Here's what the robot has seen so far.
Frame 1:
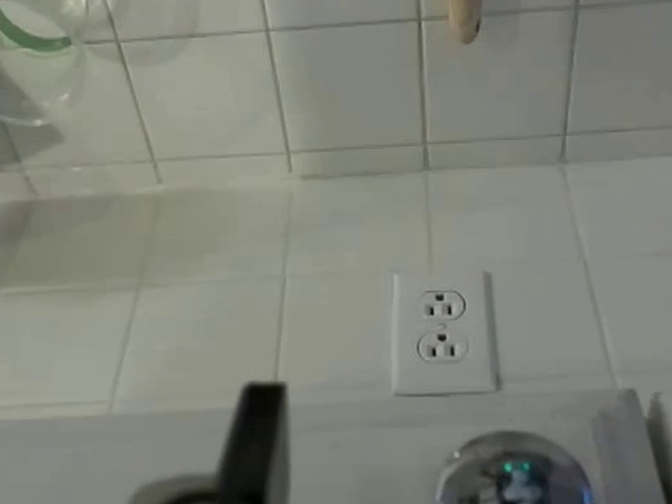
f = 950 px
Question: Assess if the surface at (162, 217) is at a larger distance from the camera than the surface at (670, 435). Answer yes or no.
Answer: Yes.

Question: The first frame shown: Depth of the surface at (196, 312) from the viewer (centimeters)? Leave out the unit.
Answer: 70.6

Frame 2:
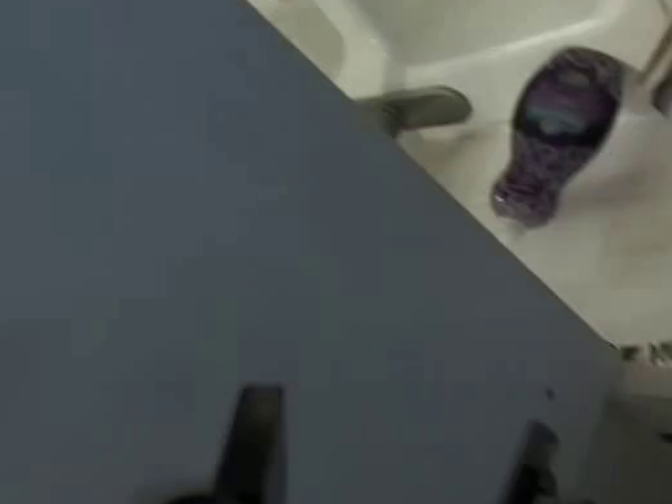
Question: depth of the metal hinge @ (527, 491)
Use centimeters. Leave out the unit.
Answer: 43.0

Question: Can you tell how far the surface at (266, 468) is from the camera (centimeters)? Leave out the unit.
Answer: 12.8

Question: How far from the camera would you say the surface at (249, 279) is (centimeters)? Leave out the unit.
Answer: 33.1

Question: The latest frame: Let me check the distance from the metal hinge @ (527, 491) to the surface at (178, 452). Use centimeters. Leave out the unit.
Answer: 18.9

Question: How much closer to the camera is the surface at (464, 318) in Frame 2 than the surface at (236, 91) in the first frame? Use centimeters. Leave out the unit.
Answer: 34.9

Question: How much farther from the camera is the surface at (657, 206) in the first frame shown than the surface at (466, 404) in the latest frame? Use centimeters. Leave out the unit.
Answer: 33.4

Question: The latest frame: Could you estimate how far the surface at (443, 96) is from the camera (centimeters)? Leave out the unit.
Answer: 120.2

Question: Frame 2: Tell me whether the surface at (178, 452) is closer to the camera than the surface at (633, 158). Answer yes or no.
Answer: Yes.

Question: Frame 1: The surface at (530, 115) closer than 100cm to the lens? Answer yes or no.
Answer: Yes.

